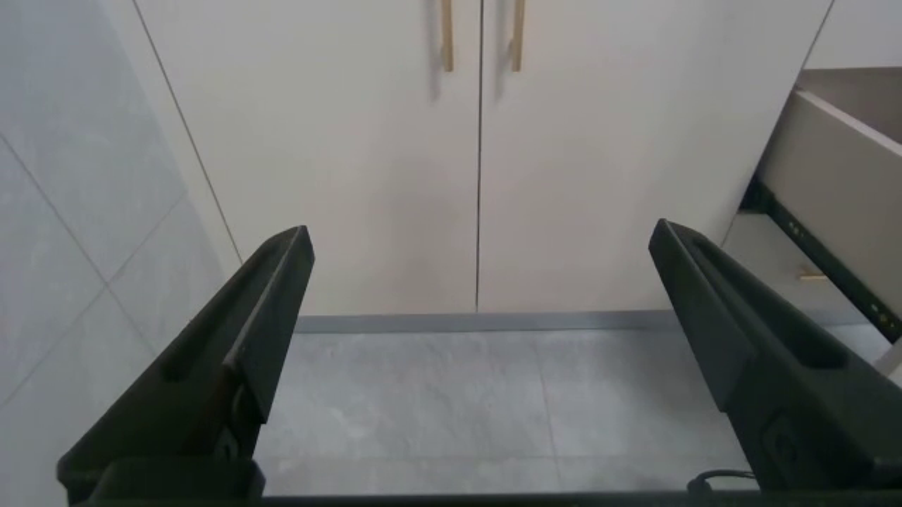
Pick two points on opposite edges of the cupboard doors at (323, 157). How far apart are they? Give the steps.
Physical size ≈ 39.2 cm
Edge pixels: (200, 157), (477, 157)
Size in the image = 477 − 200 = 277 px
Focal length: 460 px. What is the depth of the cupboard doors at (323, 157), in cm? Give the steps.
Distance = focal length × physical size ÷ size in the image = 460 × 39.2 ÷ 277 = 65.1 cm
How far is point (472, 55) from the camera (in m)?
0.566
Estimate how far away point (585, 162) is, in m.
0.672
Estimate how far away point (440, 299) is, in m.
0.859
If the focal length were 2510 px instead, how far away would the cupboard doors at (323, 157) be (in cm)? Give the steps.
Distance = focal length × physical size ÷ size in the image = 2510 × 39.2 ÷ 277 = 355.2 cm
